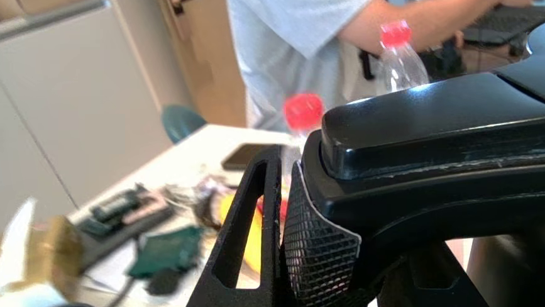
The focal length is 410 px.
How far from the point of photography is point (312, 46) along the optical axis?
80.8 centimetres

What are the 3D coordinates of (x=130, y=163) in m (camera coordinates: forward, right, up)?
(1.949, -0.666, -0.052)

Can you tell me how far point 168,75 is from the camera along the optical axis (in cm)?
224.6

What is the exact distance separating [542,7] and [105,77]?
5.416 ft

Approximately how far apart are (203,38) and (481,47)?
1.57 meters

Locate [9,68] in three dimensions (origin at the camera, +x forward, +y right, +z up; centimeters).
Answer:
(156.3, -97.1, 30.9)

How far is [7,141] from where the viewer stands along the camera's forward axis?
1.56m

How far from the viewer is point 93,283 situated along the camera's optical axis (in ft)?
1.76

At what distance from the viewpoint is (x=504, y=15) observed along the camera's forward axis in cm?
118.0

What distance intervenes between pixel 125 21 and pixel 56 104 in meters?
0.56

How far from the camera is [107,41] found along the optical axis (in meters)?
1.85

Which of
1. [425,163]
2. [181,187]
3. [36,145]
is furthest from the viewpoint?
[36,145]

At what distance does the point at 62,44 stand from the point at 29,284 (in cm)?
148.3

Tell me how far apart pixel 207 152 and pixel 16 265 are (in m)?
0.41

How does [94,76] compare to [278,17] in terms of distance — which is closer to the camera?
[278,17]

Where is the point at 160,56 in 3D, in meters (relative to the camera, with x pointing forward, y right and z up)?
(2.197, -0.581, 0.502)

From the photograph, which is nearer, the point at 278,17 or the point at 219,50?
the point at 278,17

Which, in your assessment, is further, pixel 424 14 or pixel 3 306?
pixel 424 14

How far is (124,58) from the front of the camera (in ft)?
6.30

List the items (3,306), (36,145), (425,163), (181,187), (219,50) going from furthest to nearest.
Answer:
(219,50), (36,145), (181,187), (3,306), (425,163)

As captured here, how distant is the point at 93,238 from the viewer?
620 millimetres

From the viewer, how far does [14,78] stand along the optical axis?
157.8 cm

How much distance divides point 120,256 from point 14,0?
1.45 meters
